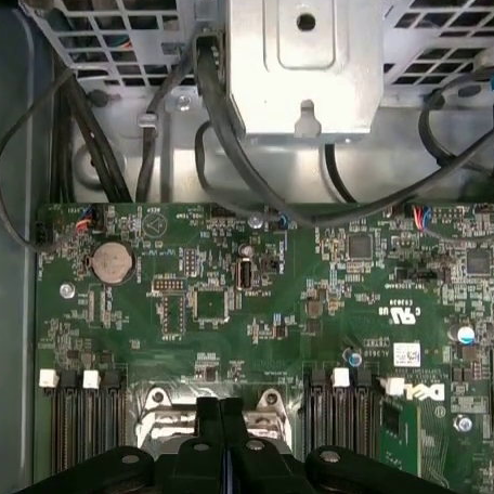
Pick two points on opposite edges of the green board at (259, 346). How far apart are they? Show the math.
Real size ≈ 22.4 cm
Opposite edges: (36, 337), (489, 356)
Apparent size = √((489 - 36)² + (356 - 337)²) = 453 px
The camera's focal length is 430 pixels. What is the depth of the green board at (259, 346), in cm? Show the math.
Depth = focal length × real size / apparent size = 430 × 22.4 / 453 = 21.3 cm
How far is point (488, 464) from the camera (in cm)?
20.5
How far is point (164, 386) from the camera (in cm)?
21.2
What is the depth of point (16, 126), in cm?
18.7
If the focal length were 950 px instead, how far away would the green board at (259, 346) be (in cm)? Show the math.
Depth = focal length × real size / apparent size = 950 × 22.4 / 453 = 47.0 cm
